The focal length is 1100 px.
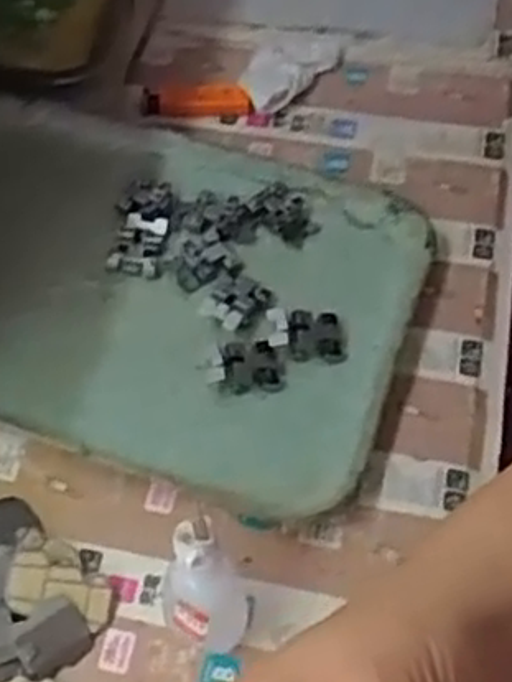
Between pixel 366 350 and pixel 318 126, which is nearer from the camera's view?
pixel 366 350

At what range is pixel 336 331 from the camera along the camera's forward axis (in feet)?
2.218

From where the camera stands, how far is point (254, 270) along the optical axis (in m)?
0.704

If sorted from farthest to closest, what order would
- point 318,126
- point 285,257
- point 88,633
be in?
1. point 318,126
2. point 285,257
3. point 88,633

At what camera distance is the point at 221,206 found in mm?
727

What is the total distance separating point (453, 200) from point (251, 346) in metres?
0.194

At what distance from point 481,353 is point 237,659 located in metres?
0.247

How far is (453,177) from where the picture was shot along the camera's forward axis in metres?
0.776

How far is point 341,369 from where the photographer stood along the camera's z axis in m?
0.663

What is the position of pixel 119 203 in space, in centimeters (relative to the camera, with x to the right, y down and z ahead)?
(-9.0, -9.0, 71.7)

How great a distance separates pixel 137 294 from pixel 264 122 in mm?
185

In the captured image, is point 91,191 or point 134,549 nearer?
point 134,549

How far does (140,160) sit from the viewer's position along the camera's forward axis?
2.445 ft

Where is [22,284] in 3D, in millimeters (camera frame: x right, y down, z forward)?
(-148, -36, 684)

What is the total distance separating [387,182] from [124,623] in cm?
36.4

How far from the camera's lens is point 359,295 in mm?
695

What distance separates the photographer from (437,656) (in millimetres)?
285

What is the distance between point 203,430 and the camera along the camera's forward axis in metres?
0.642

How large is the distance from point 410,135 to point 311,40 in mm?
116

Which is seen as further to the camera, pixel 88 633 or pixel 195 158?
pixel 195 158

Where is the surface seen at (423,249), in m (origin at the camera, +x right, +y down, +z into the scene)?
(0.106, -0.058, 0.717)

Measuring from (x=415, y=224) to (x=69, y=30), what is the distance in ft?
0.983

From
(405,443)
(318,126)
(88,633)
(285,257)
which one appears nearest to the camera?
(88,633)
